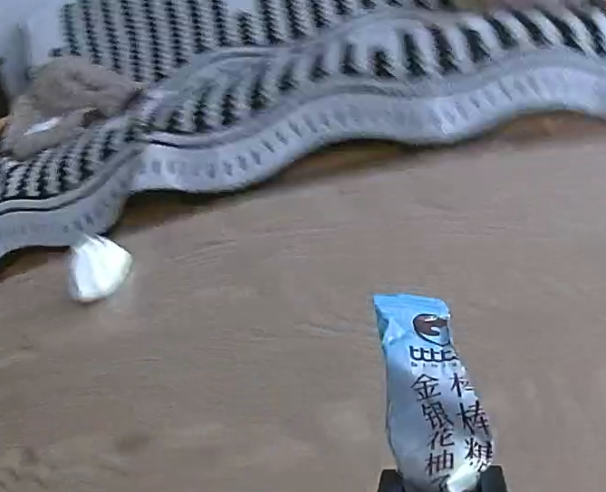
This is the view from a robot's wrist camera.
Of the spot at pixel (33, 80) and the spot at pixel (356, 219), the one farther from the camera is the spot at pixel (33, 80).
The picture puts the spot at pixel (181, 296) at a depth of 22 in.
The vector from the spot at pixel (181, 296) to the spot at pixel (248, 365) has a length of 6 in.
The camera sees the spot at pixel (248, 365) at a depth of 17 in.
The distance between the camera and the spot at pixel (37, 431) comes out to 18 in.
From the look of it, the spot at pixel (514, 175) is 22 in from the camera.
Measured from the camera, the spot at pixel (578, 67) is 41 in away.
